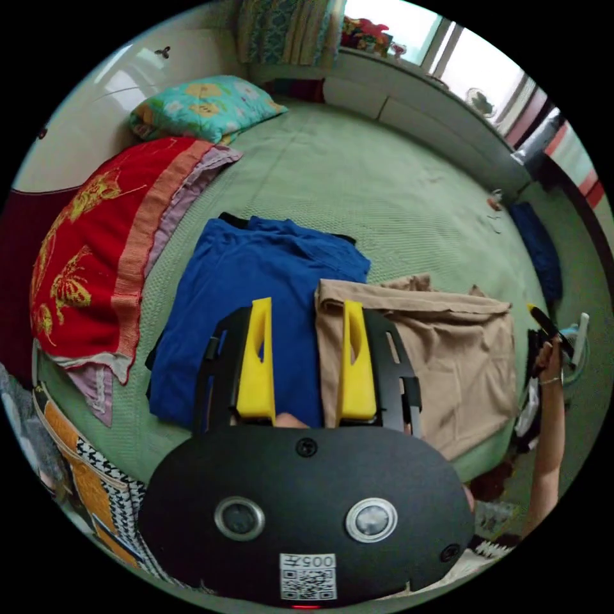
In this picture, how far from the camera is the spot at pixel <162, 225>, in centimetres? Leave out the unit.

23.5

Please estimate how far the spot at pixel <183, 275> lies from the spot at pixel <451, 244>. [centimetres] Leave out the unit.

55.8

What is the distance between the spot at pixel <314, 304> and the spot at pixel <308, 244>, measured point to point, in centimetres? Leave out the unit.

9.7

